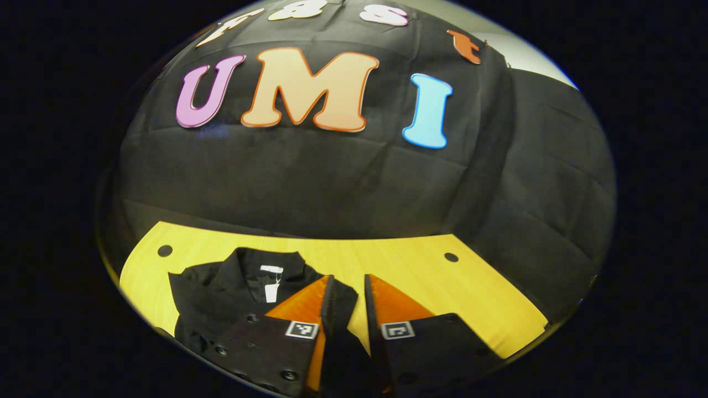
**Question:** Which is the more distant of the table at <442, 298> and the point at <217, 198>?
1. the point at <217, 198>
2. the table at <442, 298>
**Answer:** 1

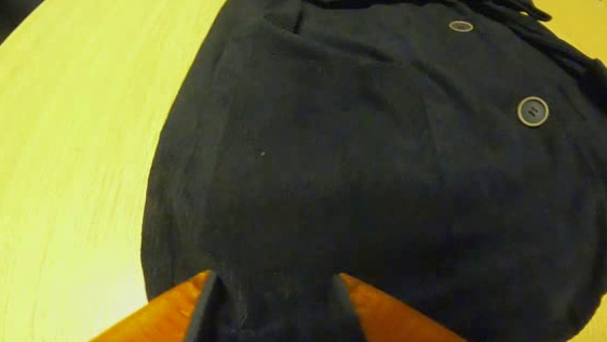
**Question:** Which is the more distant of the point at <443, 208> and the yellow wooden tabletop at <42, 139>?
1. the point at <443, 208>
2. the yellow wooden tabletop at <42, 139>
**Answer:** 2

